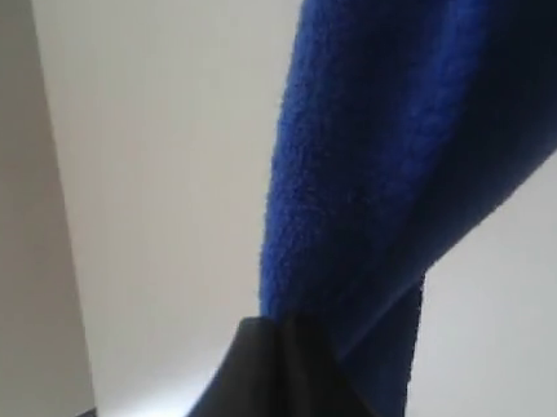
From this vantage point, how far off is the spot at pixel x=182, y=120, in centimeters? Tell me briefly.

The distance from the camera to the spot at pixel x=182, y=120 is 41.9cm.

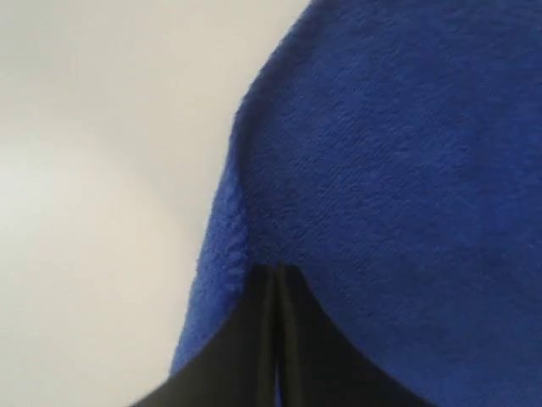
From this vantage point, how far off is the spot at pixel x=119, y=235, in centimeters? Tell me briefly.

The distance from the camera to the spot at pixel x=119, y=235 is 15.2cm.

